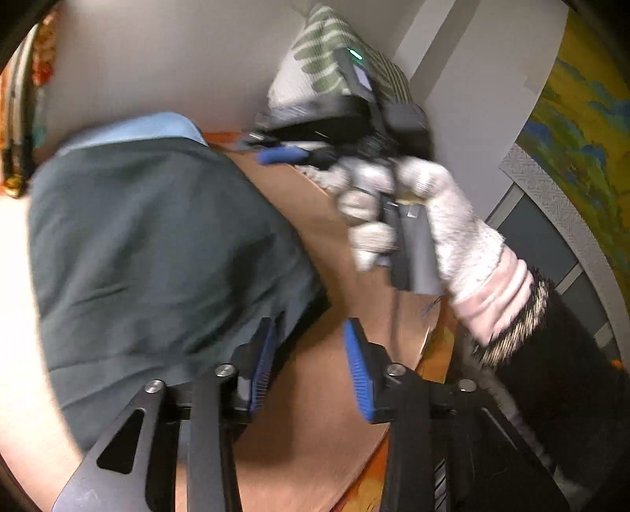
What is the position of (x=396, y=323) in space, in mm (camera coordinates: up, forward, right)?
(-77, 283, 107)

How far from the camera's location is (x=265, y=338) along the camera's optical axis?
0.097 metres

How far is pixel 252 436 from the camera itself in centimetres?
13.8

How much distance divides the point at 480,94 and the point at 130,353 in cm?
135.4

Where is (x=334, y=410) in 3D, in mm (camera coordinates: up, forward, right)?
(-126, 178, 20)

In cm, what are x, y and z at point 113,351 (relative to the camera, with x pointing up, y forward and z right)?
(-6.7, 12.6, -14.6)

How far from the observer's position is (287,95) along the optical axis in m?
0.402

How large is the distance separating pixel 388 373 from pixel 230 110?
571 millimetres

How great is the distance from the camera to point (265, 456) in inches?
5.12

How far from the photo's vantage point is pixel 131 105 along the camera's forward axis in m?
0.273

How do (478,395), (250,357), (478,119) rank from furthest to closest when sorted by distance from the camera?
(478,119)
(250,357)
(478,395)

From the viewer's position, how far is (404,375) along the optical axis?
71 millimetres

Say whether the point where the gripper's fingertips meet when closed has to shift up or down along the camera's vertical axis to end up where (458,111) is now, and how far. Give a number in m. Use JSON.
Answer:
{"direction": "up", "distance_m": 0.738}

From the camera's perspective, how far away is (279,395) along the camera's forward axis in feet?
0.562

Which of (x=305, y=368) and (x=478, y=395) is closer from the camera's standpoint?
(x=478, y=395)

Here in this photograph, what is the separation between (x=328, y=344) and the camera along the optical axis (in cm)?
22.6

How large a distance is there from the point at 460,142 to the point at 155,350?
1.291 metres

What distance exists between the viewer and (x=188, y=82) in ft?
1.059

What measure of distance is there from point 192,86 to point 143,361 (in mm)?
472

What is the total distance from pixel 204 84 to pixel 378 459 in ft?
2.047

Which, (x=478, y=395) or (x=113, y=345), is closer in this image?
(x=478, y=395)

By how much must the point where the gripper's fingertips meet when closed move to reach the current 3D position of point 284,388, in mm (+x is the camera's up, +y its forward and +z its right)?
(-68, 47, -22)

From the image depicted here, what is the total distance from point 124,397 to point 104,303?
79 mm

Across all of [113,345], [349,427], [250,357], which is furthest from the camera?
[349,427]

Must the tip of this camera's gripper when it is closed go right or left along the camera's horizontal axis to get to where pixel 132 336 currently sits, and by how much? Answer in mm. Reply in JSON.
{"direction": "left", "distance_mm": 133}

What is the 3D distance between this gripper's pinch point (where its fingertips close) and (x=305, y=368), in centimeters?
8.9

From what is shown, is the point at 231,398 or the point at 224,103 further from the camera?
the point at 224,103
